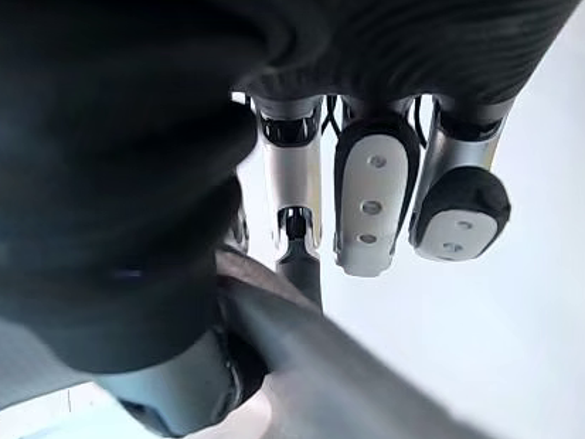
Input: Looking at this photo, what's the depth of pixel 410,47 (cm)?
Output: 6.1
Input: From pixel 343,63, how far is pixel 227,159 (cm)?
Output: 2.5
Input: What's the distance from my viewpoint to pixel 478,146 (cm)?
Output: 9.9
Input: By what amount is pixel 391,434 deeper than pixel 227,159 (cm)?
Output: 3.5
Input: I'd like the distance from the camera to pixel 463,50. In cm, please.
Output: 6.2
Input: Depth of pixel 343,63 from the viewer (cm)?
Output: 6.6
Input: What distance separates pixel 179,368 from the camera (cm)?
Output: 6.9
